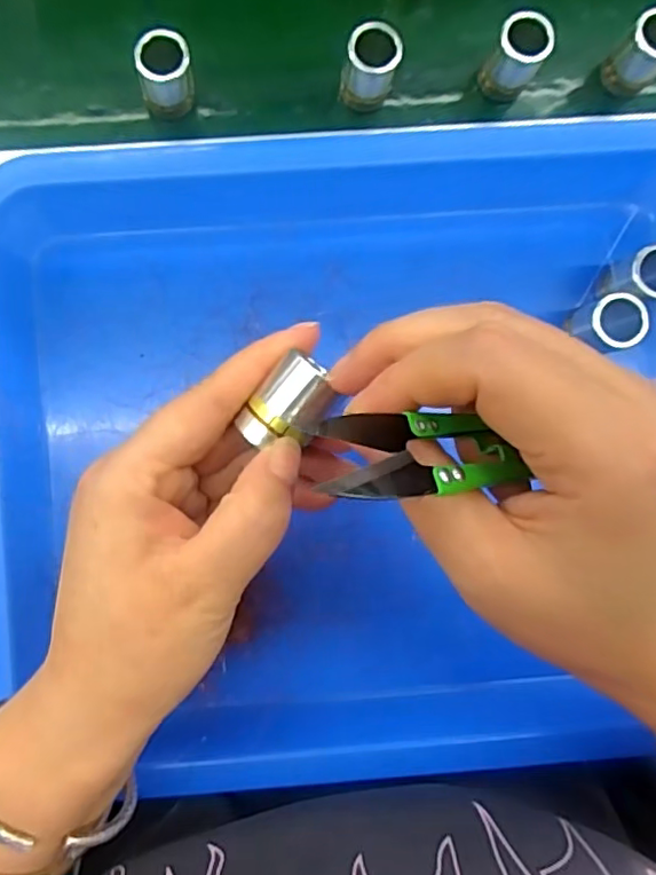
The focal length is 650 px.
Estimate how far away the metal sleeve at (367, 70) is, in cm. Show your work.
Endpoints: (381, 21), (362, 110)
Real span ≈ 4.1 cm
Span in the image = √((381 - 362)² + (110 - 21)²) = 91 px
Depth = focal length × real span / span in the image = 650 × 4.1 / 91 = 29.3 cm
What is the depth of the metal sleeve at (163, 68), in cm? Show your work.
Endpoints: (157, 27), (172, 118)
Real span ≈ 4.1 cm
Span in the image = √((172 - 157)² + (118 - 27)²) = 92 px
Depth = focal length × real span / span in the image = 650 × 4.1 / 92 = 29.0 cm
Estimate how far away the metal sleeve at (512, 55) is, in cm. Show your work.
Endpoints: (538, 11), (496, 101)
Real span ≈ 4.4 cm
Span in the image = √((538 - 496)² + (101 - 11)²) = 99 px
Depth = focal length × real span / span in the image = 650 × 4.4 / 99 = 28.9 cm
